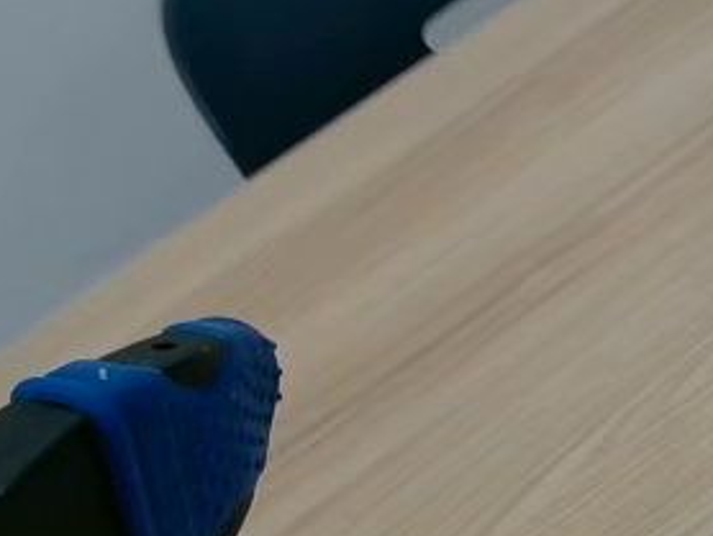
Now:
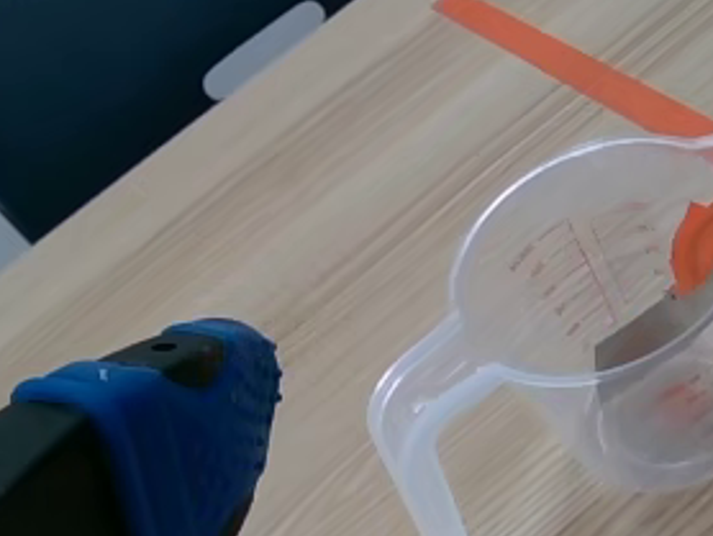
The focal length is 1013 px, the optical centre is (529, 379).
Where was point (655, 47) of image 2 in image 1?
out of view
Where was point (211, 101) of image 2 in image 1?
[429, 49]
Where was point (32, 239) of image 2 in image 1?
[247, 174]
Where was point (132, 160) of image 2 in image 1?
[353, 103]
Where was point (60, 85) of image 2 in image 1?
[293, 20]
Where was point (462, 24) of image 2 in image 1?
out of view
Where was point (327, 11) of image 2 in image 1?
out of view
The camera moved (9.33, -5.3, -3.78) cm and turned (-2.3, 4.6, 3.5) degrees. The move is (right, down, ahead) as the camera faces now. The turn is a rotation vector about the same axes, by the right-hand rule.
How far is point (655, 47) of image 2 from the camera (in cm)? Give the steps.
In image 1: out of view, so can't triangulate
Estimated depth ≈ 48.1 cm
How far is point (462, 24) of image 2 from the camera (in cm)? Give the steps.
In image 1: out of view, so can't triangulate
Estimated depth ≈ 55.6 cm
